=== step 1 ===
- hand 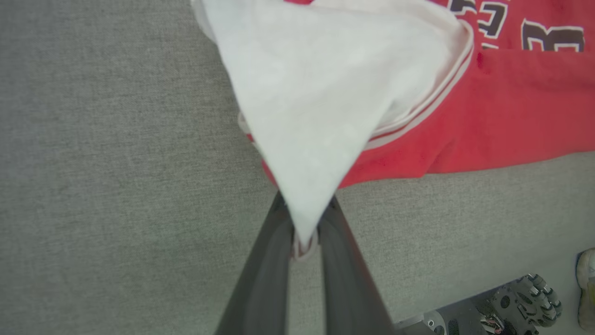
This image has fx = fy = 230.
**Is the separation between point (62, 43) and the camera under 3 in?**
no

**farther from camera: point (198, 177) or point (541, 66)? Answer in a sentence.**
Between point (198, 177) and point (541, 66), the greater distance from the camera belongs to point (541, 66).

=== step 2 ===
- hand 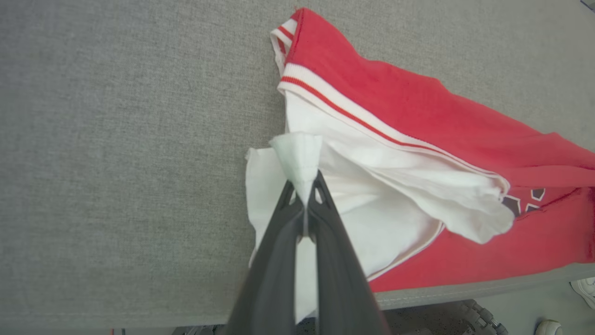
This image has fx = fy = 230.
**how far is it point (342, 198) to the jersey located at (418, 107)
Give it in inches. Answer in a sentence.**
The distance of point (342, 198) from the jersey located at (418, 107) is about 4.1 in.

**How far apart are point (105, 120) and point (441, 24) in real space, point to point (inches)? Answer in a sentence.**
Between point (105, 120) and point (441, 24), the distance is 10.8 in.

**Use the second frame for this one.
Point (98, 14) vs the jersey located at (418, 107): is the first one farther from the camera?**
no

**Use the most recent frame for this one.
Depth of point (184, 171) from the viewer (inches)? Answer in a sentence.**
Point (184, 171) is at a depth of 5.3 in.

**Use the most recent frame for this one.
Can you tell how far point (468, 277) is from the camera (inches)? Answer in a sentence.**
Seen from the camera, point (468, 277) lies at a depth of 7.4 in.

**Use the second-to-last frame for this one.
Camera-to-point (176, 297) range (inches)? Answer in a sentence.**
The distance between the lens and point (176, 297) is 5.0 in.

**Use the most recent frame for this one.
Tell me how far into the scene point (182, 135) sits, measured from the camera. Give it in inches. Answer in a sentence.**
The estimated depth of point (182, 135) from the camera is 5.3 in.

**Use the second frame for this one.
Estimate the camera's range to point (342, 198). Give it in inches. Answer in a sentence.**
Point (342, 198) lies at roughly 5.8 in from the camera.

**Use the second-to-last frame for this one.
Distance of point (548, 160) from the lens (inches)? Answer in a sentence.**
Point (548, 160) is at a depth of 6.8 in.

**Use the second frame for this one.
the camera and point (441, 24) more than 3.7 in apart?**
yes

